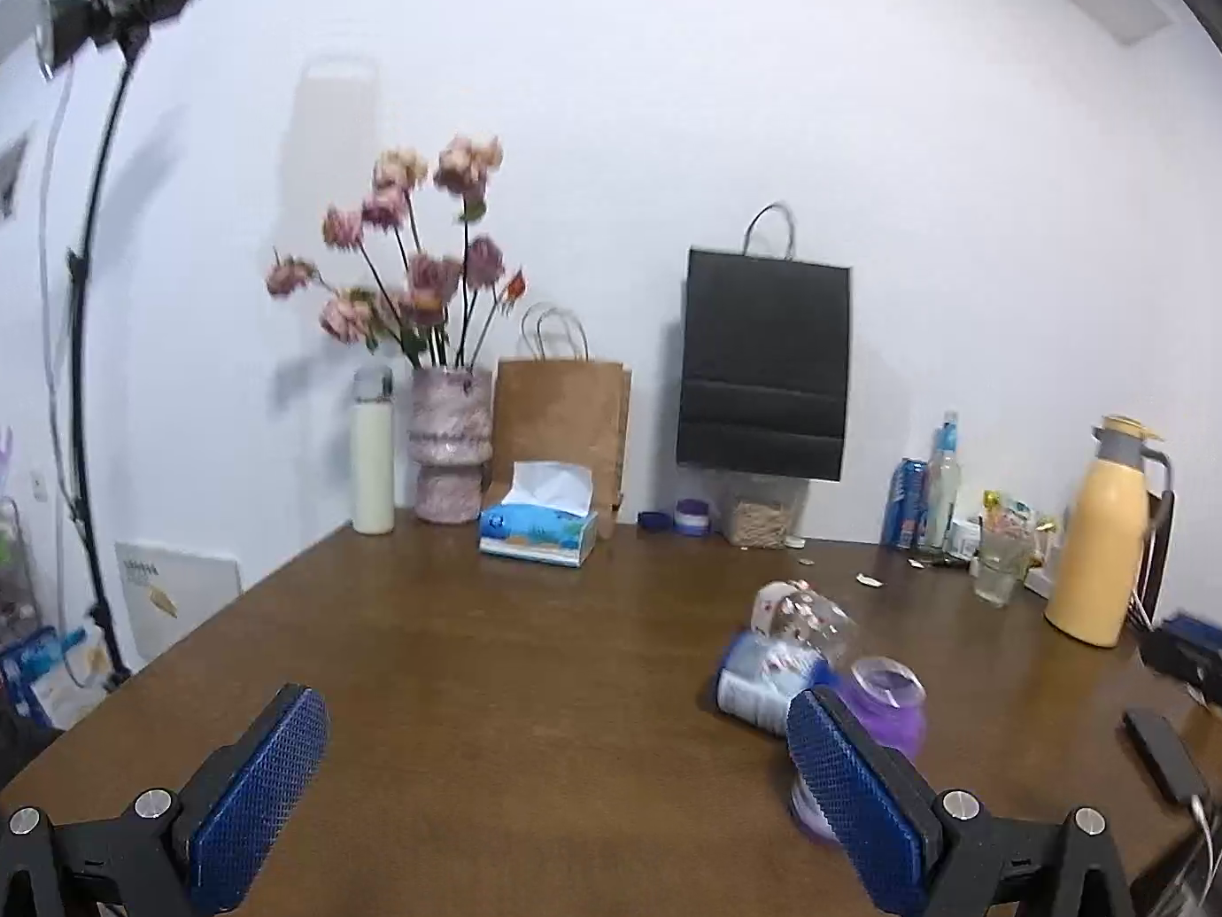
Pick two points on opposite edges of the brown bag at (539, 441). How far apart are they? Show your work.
Actual size ≈ 21.0 cm
Opposite edges: (492, 437), (625, 451)
Size in pixels = sqrt((625 - 492)^2 + (451 - 437)^2) = 134 px
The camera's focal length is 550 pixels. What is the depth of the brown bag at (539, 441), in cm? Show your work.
Distance from the camera = focal length * actual size / size in pixels = 550 * 21.0 / 134 = 86.2 cm
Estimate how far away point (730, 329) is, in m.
0.707
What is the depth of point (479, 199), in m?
0.565
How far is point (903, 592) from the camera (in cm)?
64.4
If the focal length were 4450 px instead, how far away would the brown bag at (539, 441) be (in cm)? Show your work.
Distance from the camera = focal length * actual size / size in pixels = 4450 * 21.0 / 134 = 697.4 cm
